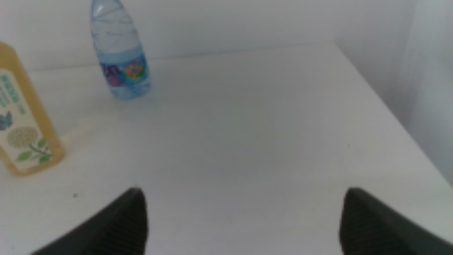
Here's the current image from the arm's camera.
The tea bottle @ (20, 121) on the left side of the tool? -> yes
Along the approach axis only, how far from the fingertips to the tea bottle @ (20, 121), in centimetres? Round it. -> 22 centimeters
